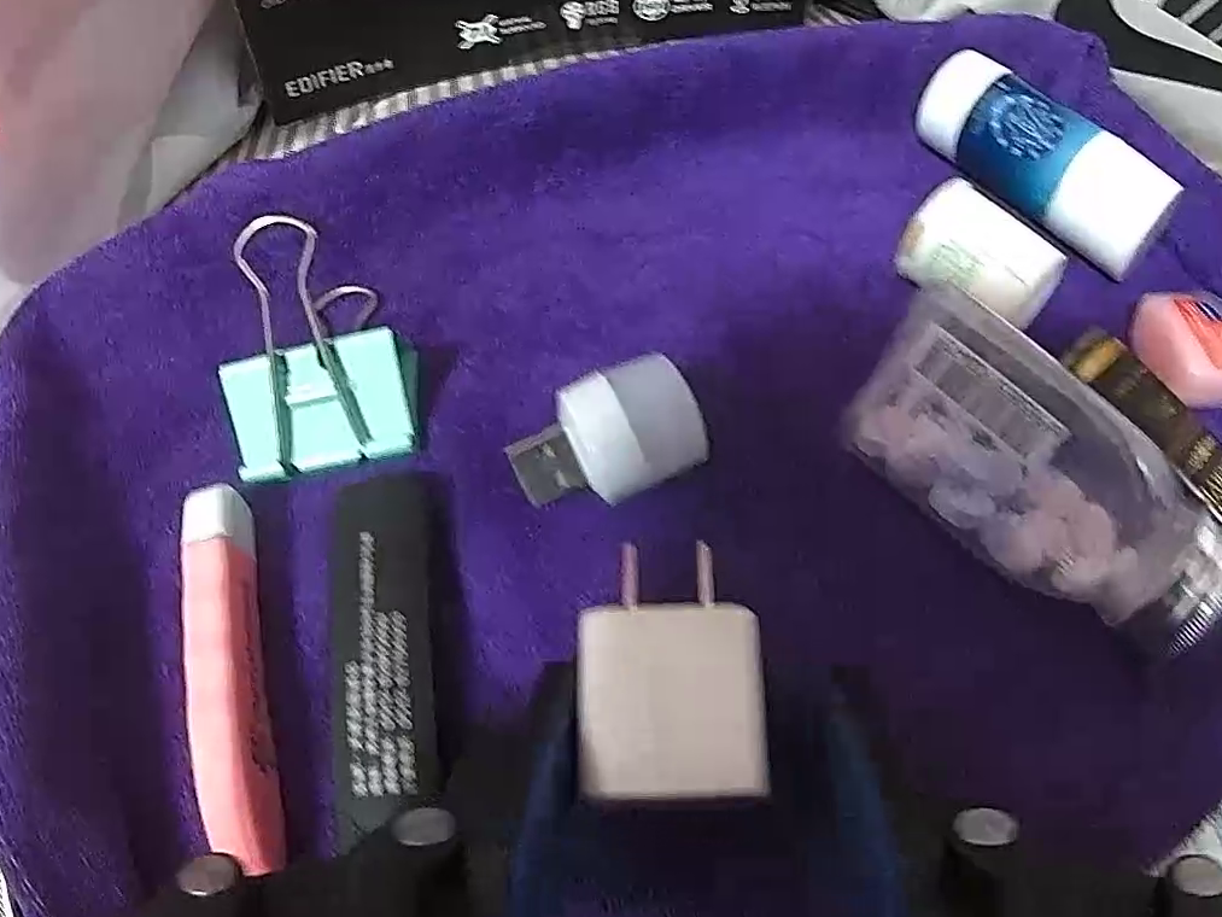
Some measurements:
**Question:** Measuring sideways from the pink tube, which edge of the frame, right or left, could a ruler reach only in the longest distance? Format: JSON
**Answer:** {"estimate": "right"}

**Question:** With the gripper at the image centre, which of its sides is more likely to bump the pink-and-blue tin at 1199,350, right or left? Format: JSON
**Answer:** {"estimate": "right"}

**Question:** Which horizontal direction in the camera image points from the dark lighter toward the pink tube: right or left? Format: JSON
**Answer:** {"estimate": "left"}

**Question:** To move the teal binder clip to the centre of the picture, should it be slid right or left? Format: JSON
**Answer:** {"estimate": "right"}

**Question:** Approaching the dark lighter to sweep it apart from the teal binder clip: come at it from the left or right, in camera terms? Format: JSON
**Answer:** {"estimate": "left"}

